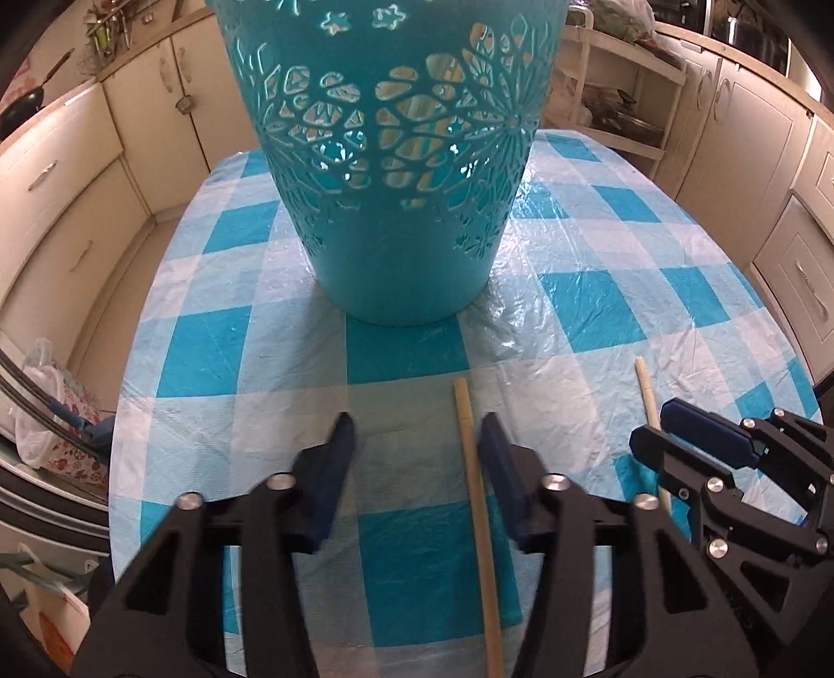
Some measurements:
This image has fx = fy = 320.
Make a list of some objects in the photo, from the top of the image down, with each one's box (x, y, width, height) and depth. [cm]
- teal plastic basket: [210, 0, 357, 325]; 7.4 cm
- metal pot: [583, 101, 82, 47]; 56.1 cm

